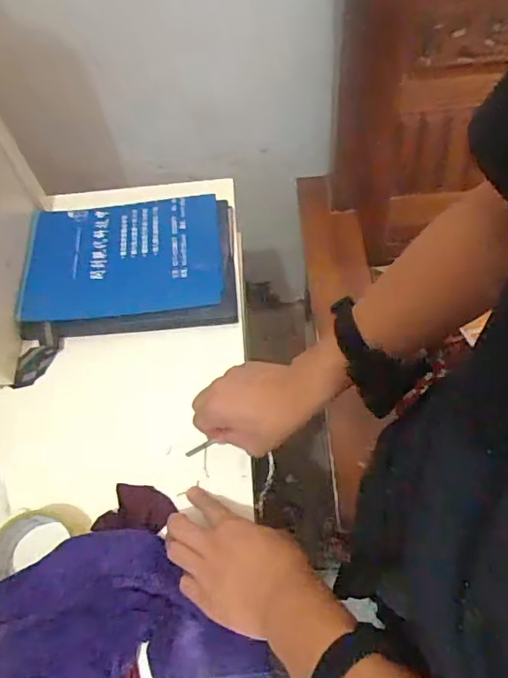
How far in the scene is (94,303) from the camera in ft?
1.976

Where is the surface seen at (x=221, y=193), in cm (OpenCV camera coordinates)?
(-4.3, -19.5, 70.4)

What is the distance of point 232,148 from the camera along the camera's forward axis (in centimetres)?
101.9

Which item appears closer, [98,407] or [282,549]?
[282,549]

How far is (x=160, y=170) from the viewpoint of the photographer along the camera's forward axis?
3.376 feet

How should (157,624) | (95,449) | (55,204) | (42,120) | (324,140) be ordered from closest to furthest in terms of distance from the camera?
1. (157,624)
2. (95,449)
3. (55,204)
4. (42,120)
5. (324,140)

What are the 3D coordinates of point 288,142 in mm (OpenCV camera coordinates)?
(69, -387, 1039)

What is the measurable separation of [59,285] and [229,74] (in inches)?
19.44

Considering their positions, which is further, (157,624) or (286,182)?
(286,182)

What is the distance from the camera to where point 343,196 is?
935 mm

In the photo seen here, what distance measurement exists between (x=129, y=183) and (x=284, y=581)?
853 millimetres

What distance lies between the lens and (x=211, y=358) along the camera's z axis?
1.927ft

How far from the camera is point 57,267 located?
622mm

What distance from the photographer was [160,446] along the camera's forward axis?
0.544 metres

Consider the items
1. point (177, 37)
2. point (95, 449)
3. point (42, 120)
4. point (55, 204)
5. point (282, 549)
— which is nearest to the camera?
point (282, 549)

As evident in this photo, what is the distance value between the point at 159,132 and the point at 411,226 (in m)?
0.492

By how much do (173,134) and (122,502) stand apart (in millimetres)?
699

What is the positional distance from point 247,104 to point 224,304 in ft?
1.672

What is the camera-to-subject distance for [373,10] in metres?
0.715

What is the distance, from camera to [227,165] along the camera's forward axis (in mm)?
1048

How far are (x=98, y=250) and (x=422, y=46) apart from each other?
553 mm

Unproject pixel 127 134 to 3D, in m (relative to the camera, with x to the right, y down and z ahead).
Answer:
(-0.229, -0.368, 0.950)
